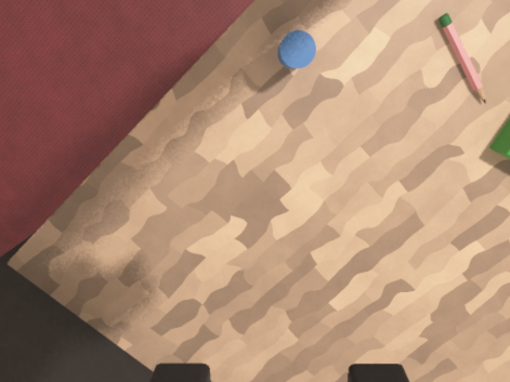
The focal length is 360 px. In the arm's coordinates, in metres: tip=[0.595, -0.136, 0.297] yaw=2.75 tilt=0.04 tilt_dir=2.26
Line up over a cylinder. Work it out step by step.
Cylinder: at (297, 50)
Spot straight below the gripper: (268, 137)
Offset right in the image ≈ 0.024 m
Offset up in the image ≈ 0.086 m
Image right, in the arm's axes = (cos(yaw), sin(yaw)) = (cos(2.75), sin(2.75)) = (-0.924, 0.382)
Image up, in the arm's axes = (-sin(yaw), cos(yaw)) = (-0.382, -0.924)
Move = offset right · image right + offset up · image up = 0.024 · (-0.924, 0.382) + 0.086 · (-0.382, -0.924) = (-0.055, -0.070) m
Target = tip + move = (0.595, -0.136) + (-0.055, -0.070) = (0.540, -0.206) m
Length of the move = √((-0.055)² + (-0.070)²) = 0.089 m
Lined up already (within 0.02 m)? 0.089 ≥ 0.02, so no
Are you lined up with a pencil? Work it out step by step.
Pencil: at (461, 55)
Spot straight below the gripper: (268, 137)
Offset right in the image ≈ 0.195 m
Offset up in the image ≈ 0.084 m
Image right, in the arm's axes = (cos(yaw), sin(yaw)) = (cos(2.75), sin(2.75)) = (-0.924, 0.382)
Image up, in the arm's axes = (-sin(yaw), cos(yaw)) = (-0.382, -0.924)
Move = offset right · image right + offset up · image up = 0.195 · (-0.924, 0.382) + 0.084 · (-0.382, -0.924) = (-0.212, -0.003) m
Target = tip + move = (0.595, -0.136) + (-0.212, -0.003) = (0.383, -0.139) m
Length of the move = √((-0.212)² + (-0.003)²) = 0.212 m
Lined up (within 0.02 m)? 0.212 ≥ 0.02, so no
